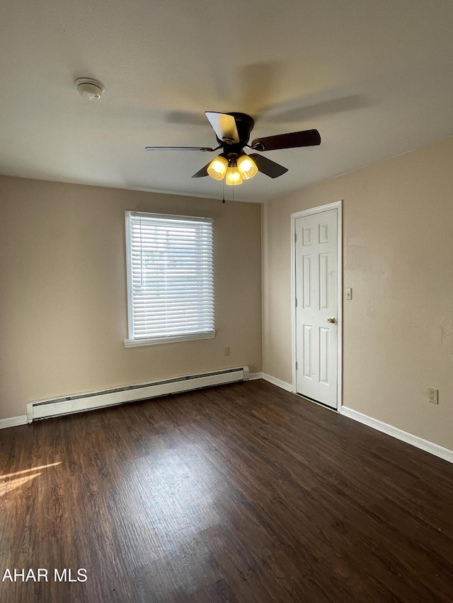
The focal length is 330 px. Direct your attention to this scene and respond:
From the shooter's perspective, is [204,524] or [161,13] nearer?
[161,13]

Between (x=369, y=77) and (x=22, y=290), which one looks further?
(x=22, y=290)

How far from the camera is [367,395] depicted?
3.24 meters

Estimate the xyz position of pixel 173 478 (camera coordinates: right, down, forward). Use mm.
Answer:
(-386, 1302, 2408)

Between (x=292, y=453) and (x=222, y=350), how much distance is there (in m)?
1.96

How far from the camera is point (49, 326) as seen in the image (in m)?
3.50

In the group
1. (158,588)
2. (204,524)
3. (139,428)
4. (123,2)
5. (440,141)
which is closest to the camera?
(123,2)

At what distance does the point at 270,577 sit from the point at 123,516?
95cm

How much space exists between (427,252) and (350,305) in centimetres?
92

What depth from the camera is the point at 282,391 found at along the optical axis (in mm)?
4258

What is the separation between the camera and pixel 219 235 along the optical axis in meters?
4.38

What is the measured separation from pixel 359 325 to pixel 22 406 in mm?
3546

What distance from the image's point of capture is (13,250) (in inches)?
130

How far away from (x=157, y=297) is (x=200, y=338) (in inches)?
31.4

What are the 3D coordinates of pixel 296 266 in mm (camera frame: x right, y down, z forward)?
(872, -438, 4066)

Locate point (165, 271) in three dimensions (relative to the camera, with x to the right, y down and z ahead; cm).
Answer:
(-74, -37, 404)

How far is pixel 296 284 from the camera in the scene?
408cm

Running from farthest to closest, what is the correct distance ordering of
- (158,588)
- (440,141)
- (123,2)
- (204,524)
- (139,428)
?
(139,428) → (440,141) → (204,524) → (158,588) → (123,2)

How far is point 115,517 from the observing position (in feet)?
6.61

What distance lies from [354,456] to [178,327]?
7.91 feet

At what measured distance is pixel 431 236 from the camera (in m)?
2.64

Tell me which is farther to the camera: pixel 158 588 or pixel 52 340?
pixel 52 340

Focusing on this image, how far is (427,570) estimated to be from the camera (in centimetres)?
162
